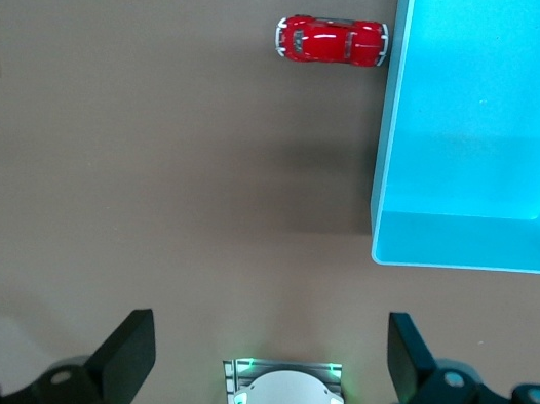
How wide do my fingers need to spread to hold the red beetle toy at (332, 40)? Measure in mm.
43 millimeters

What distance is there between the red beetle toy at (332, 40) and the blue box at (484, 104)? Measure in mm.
193 millimeters

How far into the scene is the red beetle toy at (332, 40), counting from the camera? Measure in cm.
39.5 centimeters

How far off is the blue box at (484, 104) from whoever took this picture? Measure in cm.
45.0 centimeters

